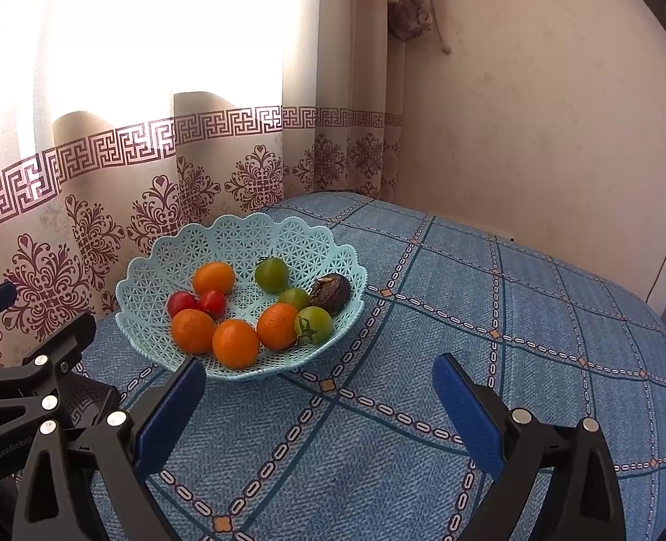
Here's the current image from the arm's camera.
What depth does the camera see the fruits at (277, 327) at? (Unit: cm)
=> Looks like 21.0 cm.
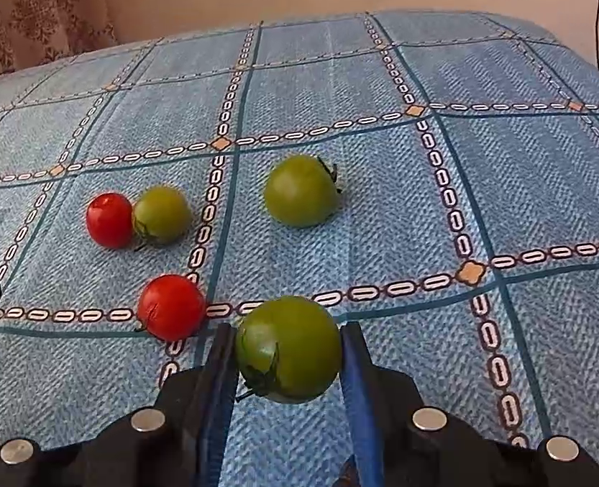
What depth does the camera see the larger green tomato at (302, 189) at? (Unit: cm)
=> Looks like 20.4 cm.
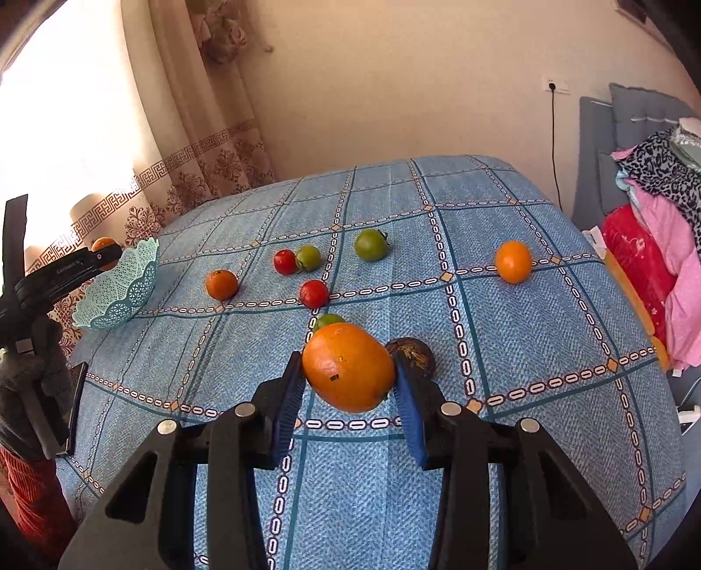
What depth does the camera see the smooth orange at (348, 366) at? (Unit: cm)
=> Looks like 10.1 cm.
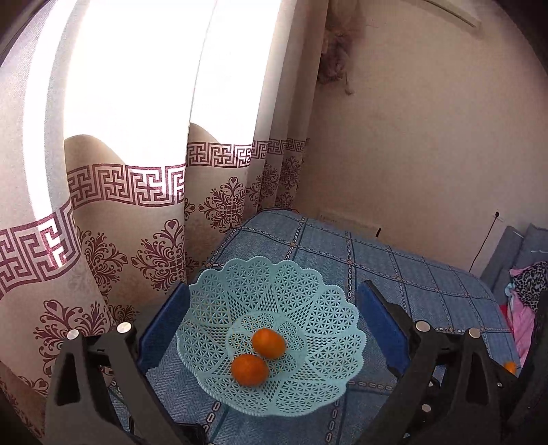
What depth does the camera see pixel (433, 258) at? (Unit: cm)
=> Looks like 117.2 cm.
